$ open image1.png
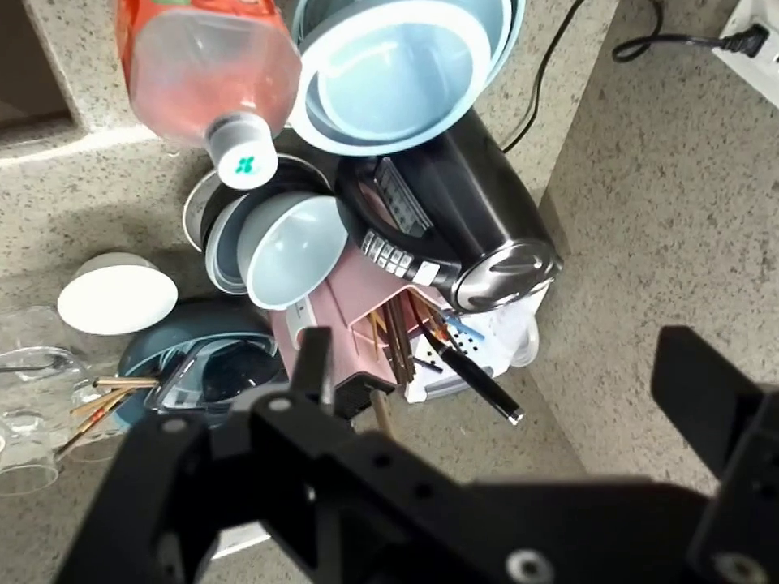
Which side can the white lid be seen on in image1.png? left
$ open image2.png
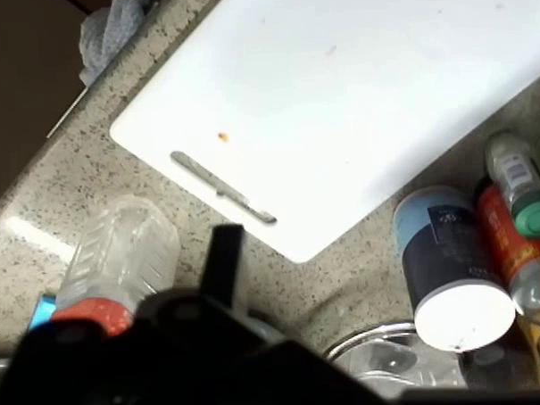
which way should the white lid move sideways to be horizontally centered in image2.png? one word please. left
